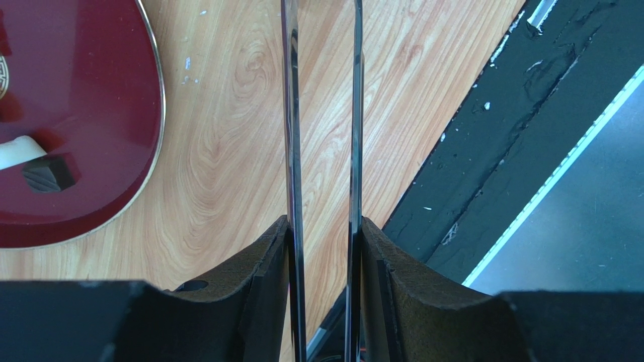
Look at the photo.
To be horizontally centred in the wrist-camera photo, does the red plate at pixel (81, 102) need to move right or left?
right
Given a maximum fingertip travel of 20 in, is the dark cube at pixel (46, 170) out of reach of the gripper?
No.
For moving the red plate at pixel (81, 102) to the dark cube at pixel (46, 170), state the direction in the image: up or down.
down
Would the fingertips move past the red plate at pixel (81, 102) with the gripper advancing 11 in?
Yes.
